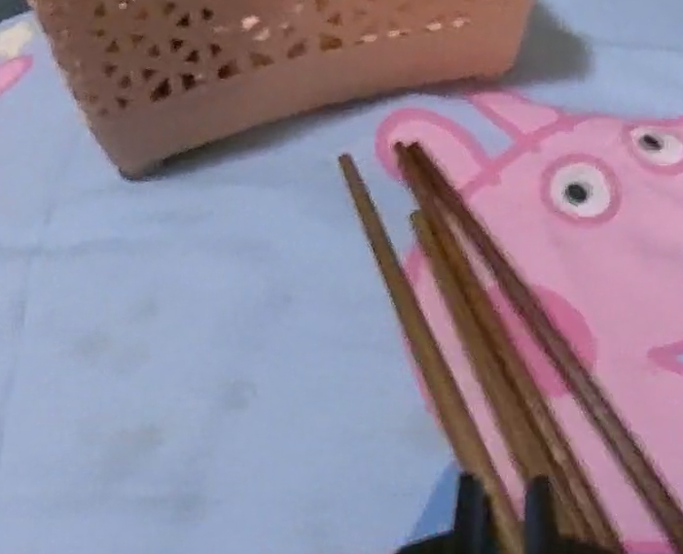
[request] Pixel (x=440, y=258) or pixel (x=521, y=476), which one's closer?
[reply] Pixel (x=521, y=476).
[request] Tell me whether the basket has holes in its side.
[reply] Yes, it does.
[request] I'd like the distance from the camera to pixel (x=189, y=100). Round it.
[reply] Roughly 7 in.
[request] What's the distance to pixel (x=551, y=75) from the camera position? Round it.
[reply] Roughly 8 in.
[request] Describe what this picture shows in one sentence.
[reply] Several brown chopsticks lie on a light blue cloth printed with a pink cartoon pig, near a pink basket with a cut-out pattern, with dark gripper tips at the bottom edge.
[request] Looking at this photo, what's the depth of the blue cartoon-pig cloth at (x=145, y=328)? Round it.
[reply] Roughly 6 in.
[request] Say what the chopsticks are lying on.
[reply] The blue cartoon-pig cloth
